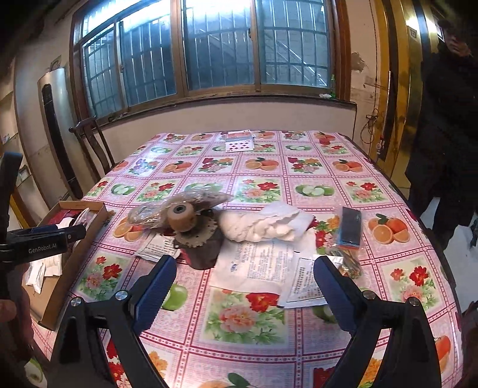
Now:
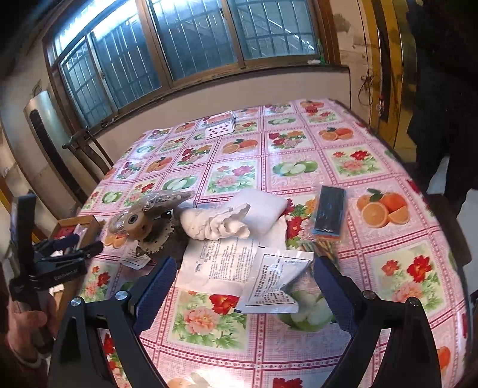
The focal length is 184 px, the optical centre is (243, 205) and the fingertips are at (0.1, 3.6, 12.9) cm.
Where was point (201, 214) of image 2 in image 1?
[245, 216]
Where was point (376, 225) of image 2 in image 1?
[384, 242]
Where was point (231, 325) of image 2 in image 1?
[271, 322]
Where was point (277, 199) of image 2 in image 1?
[305, 214]
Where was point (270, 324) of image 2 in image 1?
[307, 319]
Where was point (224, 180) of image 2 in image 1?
[251, 192]
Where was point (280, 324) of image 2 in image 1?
[316, 319]
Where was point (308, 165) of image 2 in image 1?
[326, 189]
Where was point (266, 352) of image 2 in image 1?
[305, 345]
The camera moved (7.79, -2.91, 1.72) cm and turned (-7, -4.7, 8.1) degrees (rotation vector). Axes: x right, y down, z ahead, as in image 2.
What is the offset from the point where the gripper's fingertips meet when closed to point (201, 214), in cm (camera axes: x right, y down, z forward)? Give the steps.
Match in image 1: (245, 216)
Lens distortion: small
With the camera's turn undone = (245, 216) rotated by (7, 4.7, -8.1) degrees = (260, 192)
Disparity in x = 260 - 201 = 59 px
Pixels from centre = 260 - 243 = 17 px
Depth = (focal length * move right - pixels from centre * move ahead) / disparity = (184 * 7.79 - 17 * 1.72) / 59 = (1433.36 - 29.24) / 59 = 1404.12 / 59 = 23.8 cm
Right of the camera = (x - centre x) * depth / focal length = (201 - 243) * 23.8 / 184 = -5.4 cm
Down from the camera = (y - centre y) * depth / focal length = (214 - 205) * 23.8 / 184 = 1.2 cm
From the fingertips = (right, down, depth) - fingertips = (-5.4, 1.2, 23.8) - (0.1, 3.6, 12.9) = (-5.5, -2.4, 10.9) cm
Is that point where the fingertips would close? no
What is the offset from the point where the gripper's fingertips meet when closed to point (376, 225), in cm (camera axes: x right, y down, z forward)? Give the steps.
Match in image 1: (384, 242)
Lens distortion: too large to triangulate
Depth by eye ~ 20.5 cm
Right of the camera ~ 18.4 cm
Down from the camera ~ 2.8 cm
From the fingertips = (right, down, depth) - fingertips = (18.4, 2.8, 20.5) - (0.1, 3.6, 12.9) = (18.3, -0.8, 7.6) cm
Is that point where the fingertips would close? no
